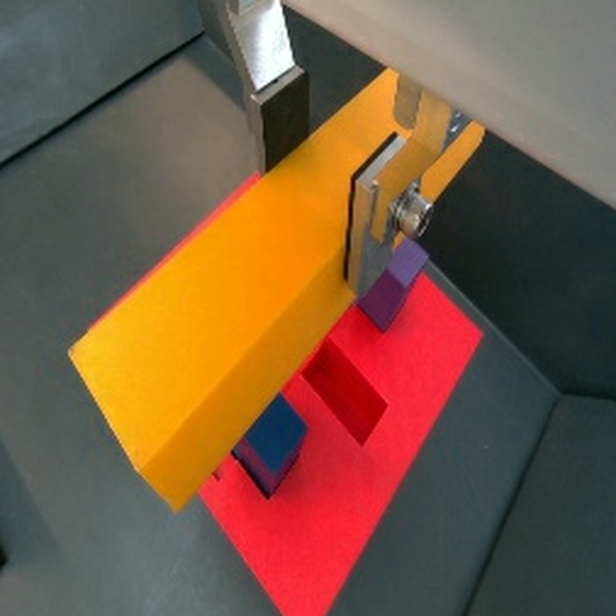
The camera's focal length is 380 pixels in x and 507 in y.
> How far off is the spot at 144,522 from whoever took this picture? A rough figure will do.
The distance between the lens and the spot at 144,522 is 29cm.
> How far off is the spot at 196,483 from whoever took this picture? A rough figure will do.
The distance between the lens and the spot at 196,483 is 12cm.
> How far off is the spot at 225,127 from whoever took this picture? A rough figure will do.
The distance between the lens and the spot at 225,127 is 45cm.
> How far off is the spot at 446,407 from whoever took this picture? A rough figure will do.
The distance between the lens and the spot at 446,407 is 36cm.
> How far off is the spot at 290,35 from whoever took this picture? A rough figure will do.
The distance between the lens and the spot at 290,35 is 41cm.
